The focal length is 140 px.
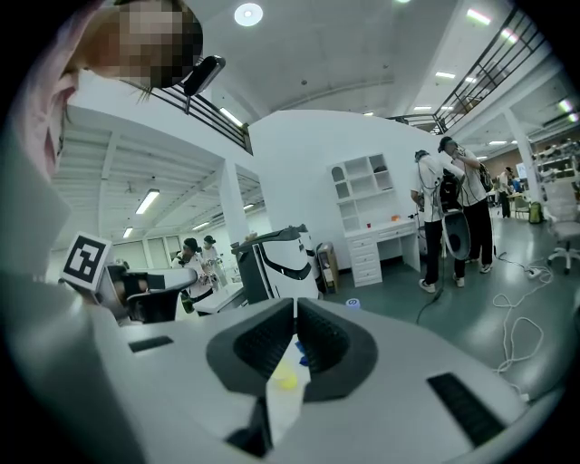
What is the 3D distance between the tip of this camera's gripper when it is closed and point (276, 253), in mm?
1083

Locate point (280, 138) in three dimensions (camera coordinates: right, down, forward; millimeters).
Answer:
(-316, -1846, 2418)

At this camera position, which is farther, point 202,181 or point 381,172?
point 202,181

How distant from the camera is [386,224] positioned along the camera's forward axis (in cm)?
180.3

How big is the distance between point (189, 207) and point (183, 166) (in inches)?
84.20

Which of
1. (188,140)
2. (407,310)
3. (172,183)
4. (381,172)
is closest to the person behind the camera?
(407,310)

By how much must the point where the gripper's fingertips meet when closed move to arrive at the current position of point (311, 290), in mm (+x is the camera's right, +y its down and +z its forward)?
(157, 547, 1176)

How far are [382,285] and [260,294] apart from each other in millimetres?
1538

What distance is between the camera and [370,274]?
1.664 metres

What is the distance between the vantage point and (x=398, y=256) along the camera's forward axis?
2.026 meters

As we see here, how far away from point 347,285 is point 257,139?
328.6 centimetres

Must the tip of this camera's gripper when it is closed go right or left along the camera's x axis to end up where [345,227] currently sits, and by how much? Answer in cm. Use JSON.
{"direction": "right", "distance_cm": 78.9}

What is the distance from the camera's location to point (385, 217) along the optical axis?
1.967m

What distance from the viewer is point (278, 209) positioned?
2542mm

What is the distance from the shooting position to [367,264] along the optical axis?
1665 millimetres

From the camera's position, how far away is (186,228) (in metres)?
4.457

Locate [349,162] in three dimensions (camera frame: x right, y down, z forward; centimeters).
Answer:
(84.1, -107.0, 194.7)

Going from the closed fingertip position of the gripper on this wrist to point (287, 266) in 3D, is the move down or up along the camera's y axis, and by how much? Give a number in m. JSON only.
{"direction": "down", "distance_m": 0.269}

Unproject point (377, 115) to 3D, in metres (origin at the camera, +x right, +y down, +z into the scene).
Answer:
(3.767, -5.327, 4.623)

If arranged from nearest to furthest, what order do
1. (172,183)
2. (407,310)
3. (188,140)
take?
(407,310) → (188,140) → (172,183)

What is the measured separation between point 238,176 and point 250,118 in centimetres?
262.0

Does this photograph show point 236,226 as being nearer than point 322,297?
No

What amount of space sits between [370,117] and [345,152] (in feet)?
3.106

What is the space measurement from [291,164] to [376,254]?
81.44 inches

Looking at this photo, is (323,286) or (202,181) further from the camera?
(202,181)

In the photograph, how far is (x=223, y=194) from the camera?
5.893 feet

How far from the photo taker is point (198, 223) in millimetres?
4566
